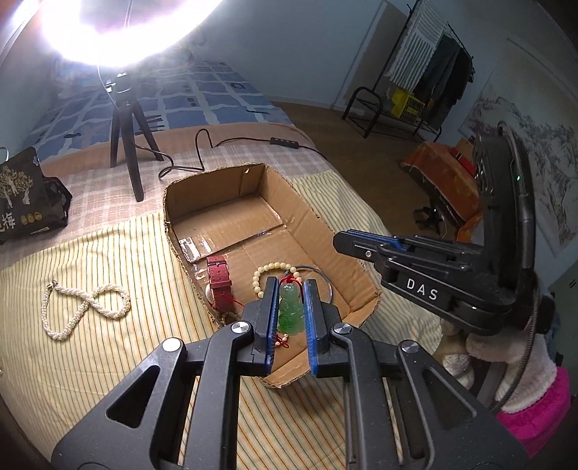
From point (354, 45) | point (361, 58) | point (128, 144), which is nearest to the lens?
point (128, 144)

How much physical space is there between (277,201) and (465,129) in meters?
3.288

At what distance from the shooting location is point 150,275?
232 millimetres

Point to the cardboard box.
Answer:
(231, 188)

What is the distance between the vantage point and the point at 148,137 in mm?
314

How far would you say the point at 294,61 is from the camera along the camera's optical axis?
1.409 m

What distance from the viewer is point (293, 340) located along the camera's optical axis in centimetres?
23.4

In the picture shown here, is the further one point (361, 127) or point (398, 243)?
point (361, 127)

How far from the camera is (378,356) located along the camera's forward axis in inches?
2.54

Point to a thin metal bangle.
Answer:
[318, 270]

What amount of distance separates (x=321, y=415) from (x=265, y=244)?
9.43 inches

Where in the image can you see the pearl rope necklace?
[85,307]

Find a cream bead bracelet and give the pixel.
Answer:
[265,269]

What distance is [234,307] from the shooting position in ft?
0.785

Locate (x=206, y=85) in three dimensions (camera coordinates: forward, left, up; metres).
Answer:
(0.736, 0.343, 0.589)

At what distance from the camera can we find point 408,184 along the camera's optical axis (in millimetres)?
1385

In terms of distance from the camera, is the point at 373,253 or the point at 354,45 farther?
the point at 354,45

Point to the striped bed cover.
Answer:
(109, 354)

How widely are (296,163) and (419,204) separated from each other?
1.143 metres

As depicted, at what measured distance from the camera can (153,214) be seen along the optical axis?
283mm

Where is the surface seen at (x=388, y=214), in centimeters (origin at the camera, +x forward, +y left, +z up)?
(107.1, -51.4, 7.1)

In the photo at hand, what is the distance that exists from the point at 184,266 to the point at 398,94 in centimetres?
224.0

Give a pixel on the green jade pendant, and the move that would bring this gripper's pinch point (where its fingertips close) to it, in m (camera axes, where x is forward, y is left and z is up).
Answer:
[292,308], offset (-0.008, -0.002, -0.011)
